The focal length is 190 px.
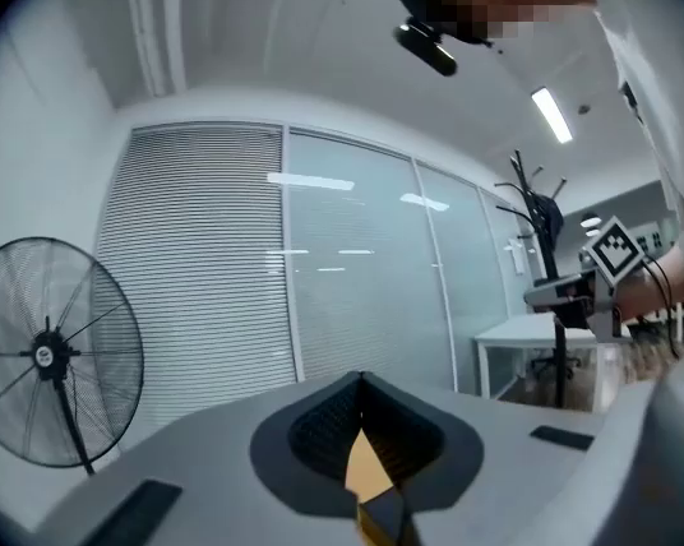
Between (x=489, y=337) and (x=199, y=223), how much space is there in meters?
2.077

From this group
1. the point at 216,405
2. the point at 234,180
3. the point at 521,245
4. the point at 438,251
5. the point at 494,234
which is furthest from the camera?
the point at 521,245

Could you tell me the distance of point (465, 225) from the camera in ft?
5.362

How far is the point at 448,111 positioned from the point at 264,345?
2.883m

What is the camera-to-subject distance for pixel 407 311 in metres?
1.179

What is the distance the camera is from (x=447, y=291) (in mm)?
1346

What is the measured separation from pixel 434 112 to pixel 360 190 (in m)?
1.708

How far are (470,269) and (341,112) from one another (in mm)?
1762

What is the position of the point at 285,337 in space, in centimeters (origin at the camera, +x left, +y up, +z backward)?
(28.0, -31.3, -89.7)

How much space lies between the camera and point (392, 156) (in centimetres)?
145.1

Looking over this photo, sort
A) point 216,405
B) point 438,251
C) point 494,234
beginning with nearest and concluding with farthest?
point 216,405 < point 438,251 < point 494,234

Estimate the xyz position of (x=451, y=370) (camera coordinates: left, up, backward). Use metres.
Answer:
(-0.817, -0.738, -1.218)

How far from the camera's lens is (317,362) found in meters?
0.919

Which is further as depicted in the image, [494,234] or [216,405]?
[494,234]

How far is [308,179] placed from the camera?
3.667 feet

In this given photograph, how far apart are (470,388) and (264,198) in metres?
2.050

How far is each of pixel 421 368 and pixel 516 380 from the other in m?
1.635

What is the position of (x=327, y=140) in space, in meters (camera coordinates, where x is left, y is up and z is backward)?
(0.116, 0.951, -1.239)

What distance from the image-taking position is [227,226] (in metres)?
0.902

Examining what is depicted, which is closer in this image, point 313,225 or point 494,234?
point 313,225

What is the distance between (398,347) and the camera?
110.2cm

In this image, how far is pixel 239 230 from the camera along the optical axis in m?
0.921
